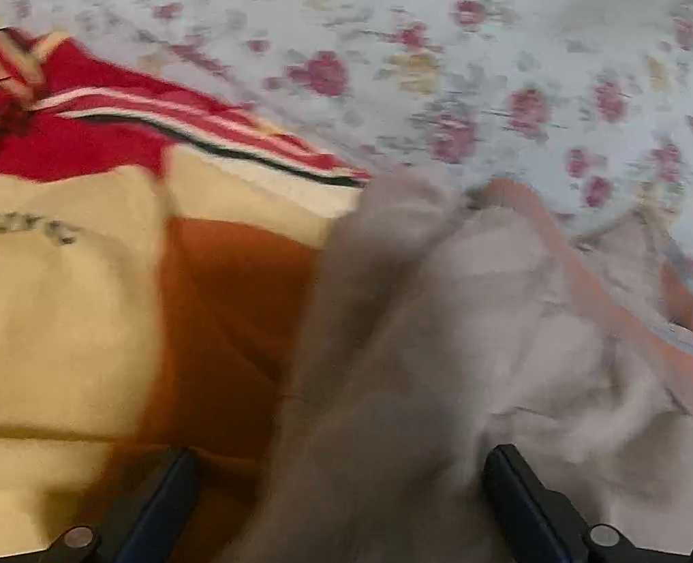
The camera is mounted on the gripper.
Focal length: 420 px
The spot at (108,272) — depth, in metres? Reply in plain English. The spot at (108,272) lies at roughly 0.132 m from the camera.
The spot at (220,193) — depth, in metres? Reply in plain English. The spot at (220,193) lies at roughly 0.190 m from the camera.
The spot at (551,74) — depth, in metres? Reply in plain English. The spot at (551,74) lies at roughly 0.200 m from the camera.
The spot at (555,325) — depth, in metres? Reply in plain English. The spot at (555,325) lies at roughly 0.143 m from the camera.
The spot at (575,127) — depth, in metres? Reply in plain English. The spot at (575,127) lies at roughly 0.211 m from the camera.
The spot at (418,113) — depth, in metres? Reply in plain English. The spot at (418,113) lies at roughly 0.213 m from the camera.
